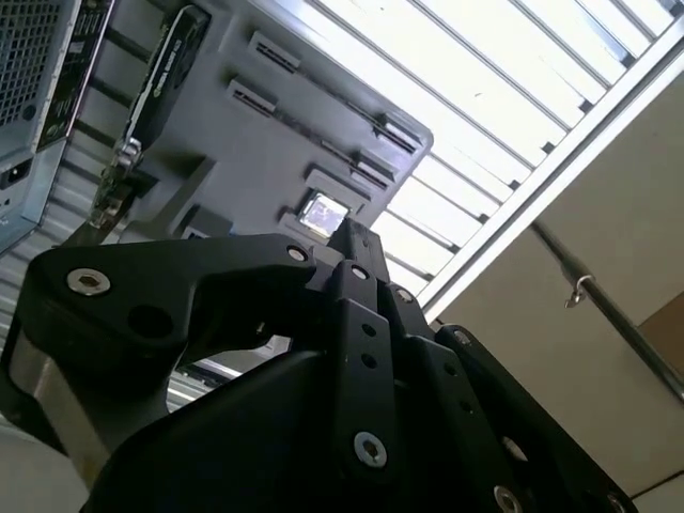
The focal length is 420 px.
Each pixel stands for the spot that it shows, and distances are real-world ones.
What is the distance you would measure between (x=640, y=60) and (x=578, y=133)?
6.3cm

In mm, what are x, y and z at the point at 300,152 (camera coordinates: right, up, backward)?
(-33, 85, -346)

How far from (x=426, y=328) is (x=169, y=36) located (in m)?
0.225

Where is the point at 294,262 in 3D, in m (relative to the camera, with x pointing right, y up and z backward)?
(-0.012, -0.002, -0.107)

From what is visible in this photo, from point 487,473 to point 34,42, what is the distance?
0.300 m

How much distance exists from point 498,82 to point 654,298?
1531 millimetres

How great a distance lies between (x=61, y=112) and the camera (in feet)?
0.998

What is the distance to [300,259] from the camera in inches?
4.43

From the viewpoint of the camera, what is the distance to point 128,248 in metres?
0.083

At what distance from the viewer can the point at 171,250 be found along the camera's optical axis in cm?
8.9

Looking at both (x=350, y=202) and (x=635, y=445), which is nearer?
(x=350, y=202)

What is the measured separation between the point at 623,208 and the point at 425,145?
3.985 feet

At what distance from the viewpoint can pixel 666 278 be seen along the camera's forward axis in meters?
1.420

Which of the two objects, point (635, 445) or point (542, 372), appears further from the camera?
point (635, 445)

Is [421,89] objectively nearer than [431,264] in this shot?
Yes

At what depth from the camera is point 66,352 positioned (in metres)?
0.065

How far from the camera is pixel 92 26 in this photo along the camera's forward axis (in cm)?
27.7

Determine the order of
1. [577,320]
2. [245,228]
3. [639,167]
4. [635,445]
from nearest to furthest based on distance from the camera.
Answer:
[245,228] < [639,167] < [577,320] < [635,445]

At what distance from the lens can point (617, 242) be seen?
1334 mm

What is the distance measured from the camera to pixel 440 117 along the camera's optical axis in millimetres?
340

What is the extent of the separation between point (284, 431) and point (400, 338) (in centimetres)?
4.5

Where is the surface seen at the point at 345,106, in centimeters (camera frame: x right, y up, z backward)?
(0.3, 11.5, -32.6)

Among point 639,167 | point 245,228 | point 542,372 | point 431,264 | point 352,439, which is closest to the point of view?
point 352,439
